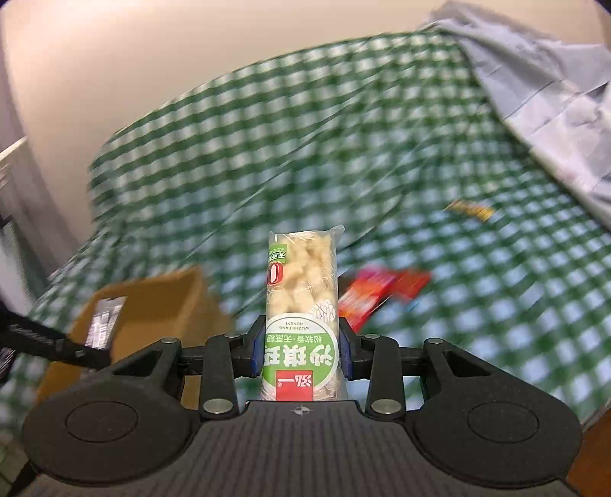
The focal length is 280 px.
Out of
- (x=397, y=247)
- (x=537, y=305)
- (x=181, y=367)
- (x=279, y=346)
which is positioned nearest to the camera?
(x=181, y=367)

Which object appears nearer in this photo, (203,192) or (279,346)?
(279,346)

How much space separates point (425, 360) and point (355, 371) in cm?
2.4

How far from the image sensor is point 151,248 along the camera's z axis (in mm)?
728

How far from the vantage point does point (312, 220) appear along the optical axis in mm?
615

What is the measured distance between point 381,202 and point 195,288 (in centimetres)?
41.2

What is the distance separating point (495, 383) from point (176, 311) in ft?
1.75

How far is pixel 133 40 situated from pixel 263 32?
16.96 inches

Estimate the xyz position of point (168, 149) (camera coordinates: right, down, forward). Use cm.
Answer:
(-35.8, -28.3, 66.1)

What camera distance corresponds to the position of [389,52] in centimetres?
56.9

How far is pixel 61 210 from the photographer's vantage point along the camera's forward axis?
2.910 feet

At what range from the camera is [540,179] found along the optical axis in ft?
1.76

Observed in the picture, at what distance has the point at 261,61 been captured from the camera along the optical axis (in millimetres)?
600

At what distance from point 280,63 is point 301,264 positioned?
2.182ft

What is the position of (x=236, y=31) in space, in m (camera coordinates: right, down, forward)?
(-0.190, -0.635, 0.611)

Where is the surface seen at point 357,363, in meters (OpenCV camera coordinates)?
(0.018, 0.036, 0.090)

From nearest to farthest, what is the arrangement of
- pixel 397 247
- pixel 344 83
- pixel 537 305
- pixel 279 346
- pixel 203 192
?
pixel 279 346
pixel 537 305
pixel 397 247
pixel 344 83
pixel 203 192

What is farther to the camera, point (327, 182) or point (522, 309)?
point (327, 182)

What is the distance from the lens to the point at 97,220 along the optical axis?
0.78 metres

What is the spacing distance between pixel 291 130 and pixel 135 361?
0.66 meters

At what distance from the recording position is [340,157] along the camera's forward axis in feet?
2.00

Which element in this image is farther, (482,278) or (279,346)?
(482,278)

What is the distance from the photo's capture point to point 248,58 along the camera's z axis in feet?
2.15
